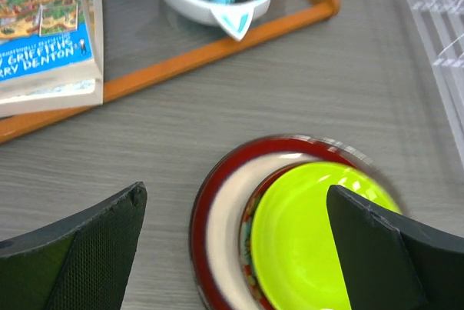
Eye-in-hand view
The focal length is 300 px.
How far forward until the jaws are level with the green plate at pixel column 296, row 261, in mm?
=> 8 millimetres.
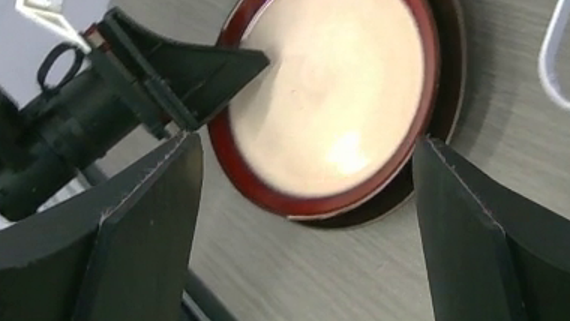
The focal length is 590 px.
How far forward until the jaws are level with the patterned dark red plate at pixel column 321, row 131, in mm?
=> 163 millimetres.
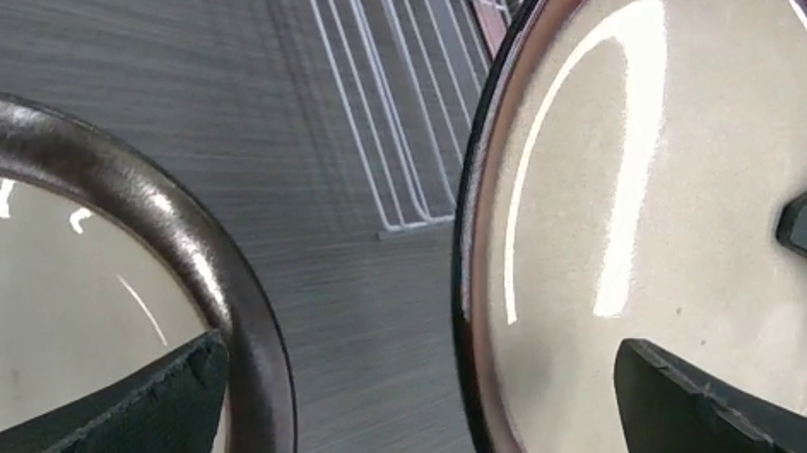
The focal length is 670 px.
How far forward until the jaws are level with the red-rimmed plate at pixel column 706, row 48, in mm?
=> 80 millimetres.
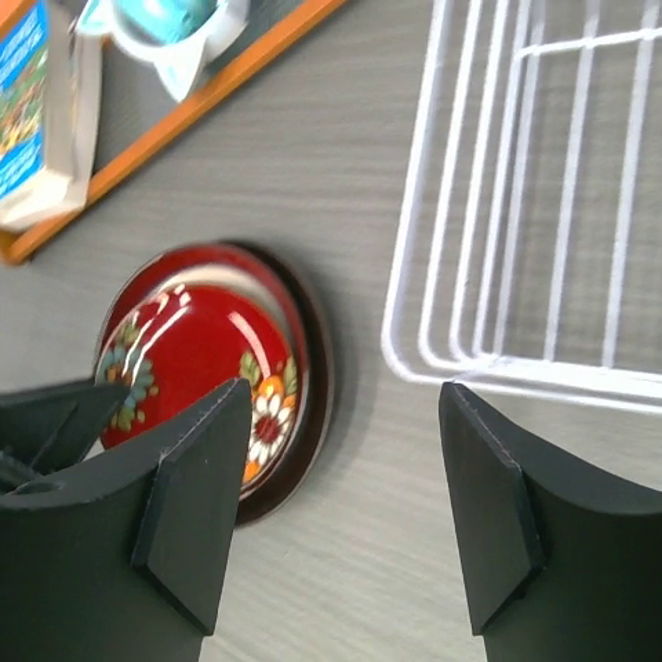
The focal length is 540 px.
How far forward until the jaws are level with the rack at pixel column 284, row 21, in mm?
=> 393 millimetres.
